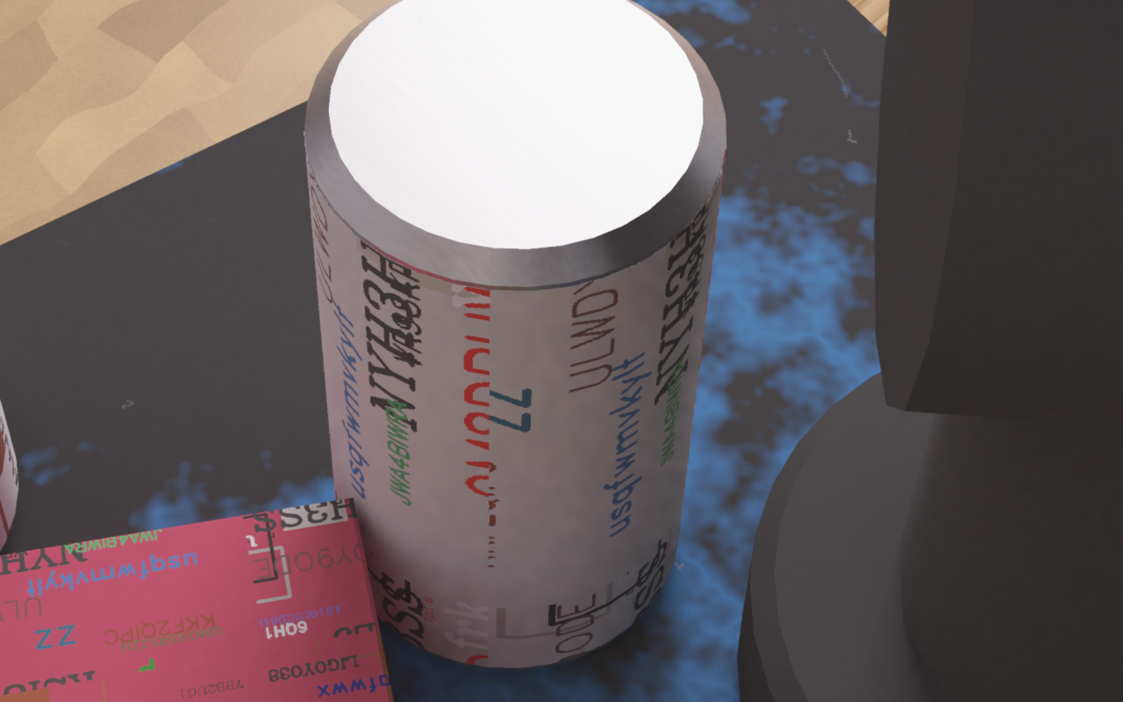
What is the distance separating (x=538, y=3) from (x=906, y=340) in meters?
0.10

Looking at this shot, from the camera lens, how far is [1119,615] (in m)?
0.37

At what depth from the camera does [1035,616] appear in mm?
377

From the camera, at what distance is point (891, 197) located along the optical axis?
0.34m

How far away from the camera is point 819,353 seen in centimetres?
50.0

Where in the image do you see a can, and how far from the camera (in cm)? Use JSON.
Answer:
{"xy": [513, 311], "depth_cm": 36.2}

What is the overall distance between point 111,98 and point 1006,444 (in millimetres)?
255

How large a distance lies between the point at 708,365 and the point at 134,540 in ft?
0.44

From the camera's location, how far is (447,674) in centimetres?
45.2

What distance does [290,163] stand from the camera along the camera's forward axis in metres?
0.53

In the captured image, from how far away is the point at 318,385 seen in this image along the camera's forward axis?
0.49 metres

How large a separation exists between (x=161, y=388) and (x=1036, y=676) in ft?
0.63

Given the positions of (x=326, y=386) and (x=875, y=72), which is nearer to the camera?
(x=326, y=386)

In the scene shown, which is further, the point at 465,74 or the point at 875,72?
the point at 875,72

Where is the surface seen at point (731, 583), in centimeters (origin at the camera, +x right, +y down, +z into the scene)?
(3.3, 4.5, 46.5)

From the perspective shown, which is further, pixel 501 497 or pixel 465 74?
pixel 501 497

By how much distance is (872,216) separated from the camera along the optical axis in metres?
0.52

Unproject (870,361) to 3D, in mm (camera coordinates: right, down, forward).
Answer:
(64, 2, 499)
